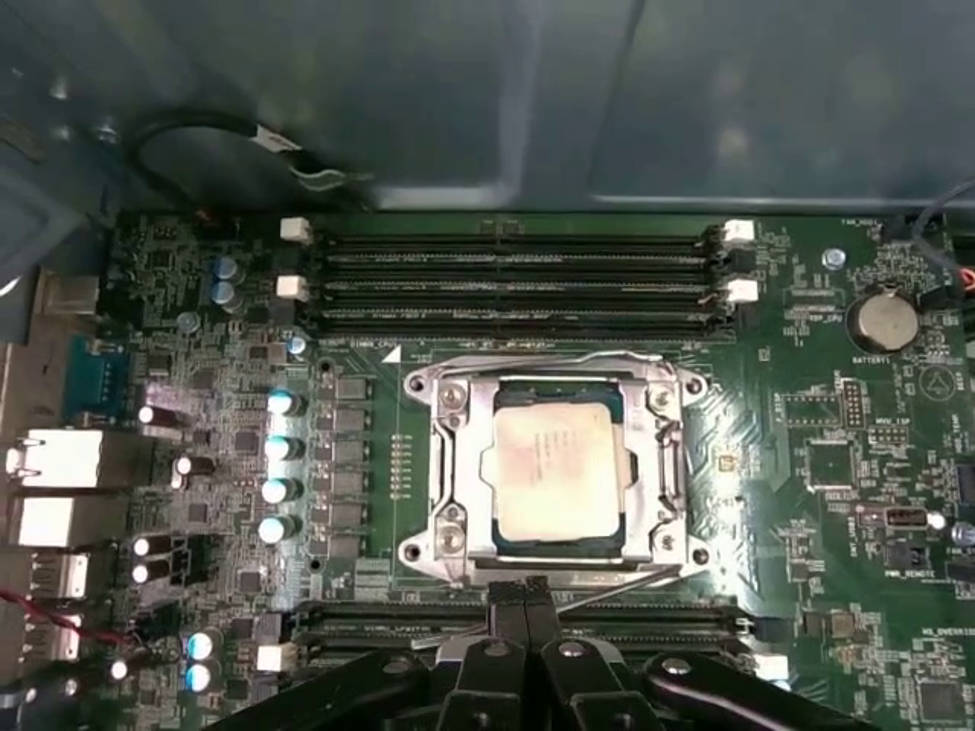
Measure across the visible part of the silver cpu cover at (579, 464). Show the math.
True size ≈ 8.3 cm
Edge pixels: (430, 470), (685, 461)
Size in the image = √((685 − 430)² + (470 − 461)²) = 255 px
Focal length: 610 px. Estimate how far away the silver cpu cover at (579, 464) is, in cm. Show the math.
Depth = focal length × true size / size in the image = 610 × 8.3 / 255 = 19.9 cm
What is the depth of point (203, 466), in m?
0.197
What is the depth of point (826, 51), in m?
0.136
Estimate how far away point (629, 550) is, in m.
0.191
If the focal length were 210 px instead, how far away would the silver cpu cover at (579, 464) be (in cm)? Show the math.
Depth = focal length × true size / size in the image = 210 × 8.3 / 255 = 6.8 cm
